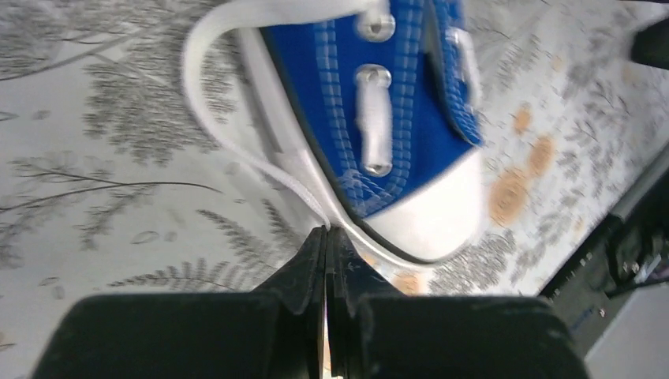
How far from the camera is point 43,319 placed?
0.124 m

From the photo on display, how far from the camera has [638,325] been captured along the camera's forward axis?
0.411 metres

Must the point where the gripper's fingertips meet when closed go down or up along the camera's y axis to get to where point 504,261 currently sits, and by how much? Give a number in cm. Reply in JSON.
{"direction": "down", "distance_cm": 3.3}

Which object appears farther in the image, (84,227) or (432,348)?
(84,227)

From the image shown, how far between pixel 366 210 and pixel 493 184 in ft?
0.426

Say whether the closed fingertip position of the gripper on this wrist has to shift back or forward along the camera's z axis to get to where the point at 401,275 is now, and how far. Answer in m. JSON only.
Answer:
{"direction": "forward", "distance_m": 0.057}

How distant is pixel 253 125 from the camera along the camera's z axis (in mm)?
144

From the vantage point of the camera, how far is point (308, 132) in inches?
4.98

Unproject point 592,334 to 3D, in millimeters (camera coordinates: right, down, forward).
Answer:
(270, 149, 353)

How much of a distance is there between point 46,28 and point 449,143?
14.6cm

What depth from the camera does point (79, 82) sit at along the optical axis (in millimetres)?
114

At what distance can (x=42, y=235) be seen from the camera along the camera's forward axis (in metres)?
0.118

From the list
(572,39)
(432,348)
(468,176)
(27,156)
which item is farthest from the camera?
(572,39)

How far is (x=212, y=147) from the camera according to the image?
0.139 metres

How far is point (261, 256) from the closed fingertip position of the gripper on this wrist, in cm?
3.6

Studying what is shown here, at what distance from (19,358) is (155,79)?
11.3cm

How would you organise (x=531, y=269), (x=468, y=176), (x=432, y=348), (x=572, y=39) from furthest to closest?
(x=531, y=269), (x=572, y=39), (x=468, y=176), (x=432, y=348)

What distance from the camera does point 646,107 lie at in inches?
12.17

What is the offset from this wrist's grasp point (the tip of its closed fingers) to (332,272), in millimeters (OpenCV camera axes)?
(1, 3, -56)

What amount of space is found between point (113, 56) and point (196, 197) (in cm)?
5.8

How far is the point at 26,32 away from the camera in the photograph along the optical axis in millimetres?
105

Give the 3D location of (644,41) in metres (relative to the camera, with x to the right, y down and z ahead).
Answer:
(0.117, -0.058, 0.128)

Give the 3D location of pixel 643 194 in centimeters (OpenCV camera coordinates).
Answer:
(31.0, 0.1, 33.9)

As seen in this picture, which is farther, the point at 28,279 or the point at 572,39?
the point at 572,39

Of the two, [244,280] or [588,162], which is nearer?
[244,280]

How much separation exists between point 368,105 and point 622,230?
351 mm

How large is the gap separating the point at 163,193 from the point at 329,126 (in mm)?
71
